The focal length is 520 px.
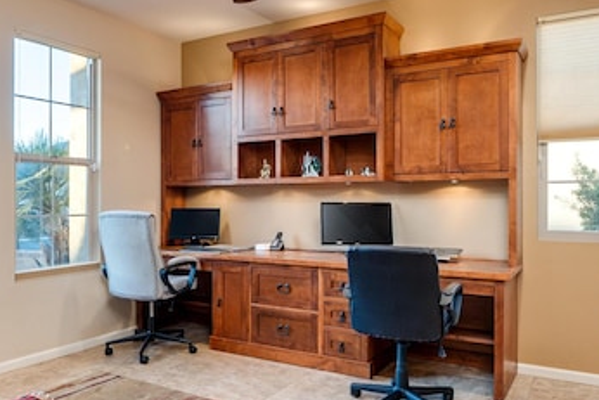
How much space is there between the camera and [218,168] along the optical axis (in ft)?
15.4

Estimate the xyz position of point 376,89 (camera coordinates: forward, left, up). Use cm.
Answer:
(378, -55, 80)

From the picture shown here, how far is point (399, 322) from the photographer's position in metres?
2.85

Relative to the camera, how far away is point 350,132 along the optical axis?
3.90 metres

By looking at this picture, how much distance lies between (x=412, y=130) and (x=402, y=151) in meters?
0.16

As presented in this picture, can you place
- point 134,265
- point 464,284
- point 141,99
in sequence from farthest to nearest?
point 141,99 → point 134,265 → point 464,284

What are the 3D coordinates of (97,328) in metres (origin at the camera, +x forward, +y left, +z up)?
(4.37, 1.71, -1.08)

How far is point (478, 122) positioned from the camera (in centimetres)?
352

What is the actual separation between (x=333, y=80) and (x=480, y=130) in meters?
1.14

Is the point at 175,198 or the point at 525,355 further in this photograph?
the point at 175,198

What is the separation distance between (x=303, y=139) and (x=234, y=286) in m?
1.32

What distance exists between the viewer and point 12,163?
370 centimetres

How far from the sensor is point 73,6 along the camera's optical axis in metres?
4.15

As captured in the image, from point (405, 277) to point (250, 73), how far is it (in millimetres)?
2366

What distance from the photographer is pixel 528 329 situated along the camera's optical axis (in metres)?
3.62

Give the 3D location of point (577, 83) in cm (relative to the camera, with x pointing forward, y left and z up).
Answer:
(349, -184, 77)

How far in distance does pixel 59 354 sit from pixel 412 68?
3.42 m

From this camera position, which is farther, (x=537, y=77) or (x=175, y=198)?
(x=175, y=198)

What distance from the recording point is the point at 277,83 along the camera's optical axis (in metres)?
4.21

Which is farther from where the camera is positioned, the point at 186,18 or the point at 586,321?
the point at 186,18

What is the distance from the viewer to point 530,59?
3600 millimetres

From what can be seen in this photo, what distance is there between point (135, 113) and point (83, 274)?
151 centimetres

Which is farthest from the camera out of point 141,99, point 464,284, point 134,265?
point 141,99
